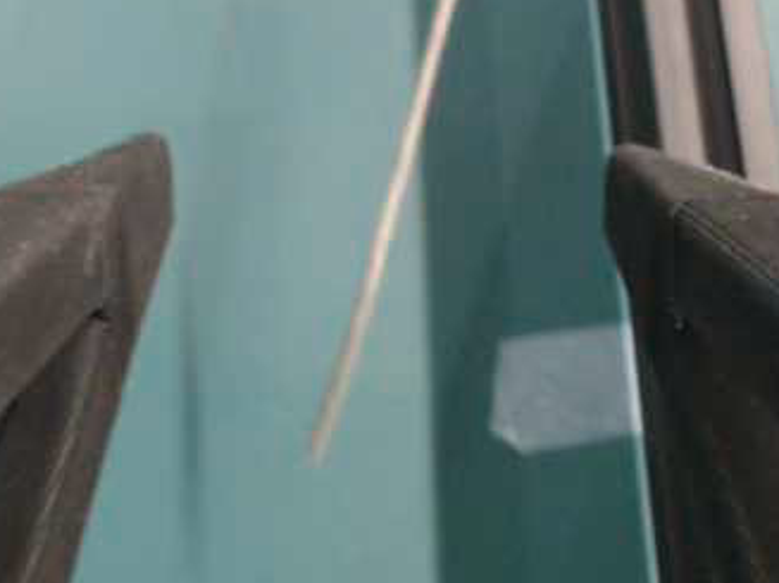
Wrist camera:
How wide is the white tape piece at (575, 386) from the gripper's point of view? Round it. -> 2 centimeters.
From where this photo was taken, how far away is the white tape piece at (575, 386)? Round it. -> 24 centimeters.
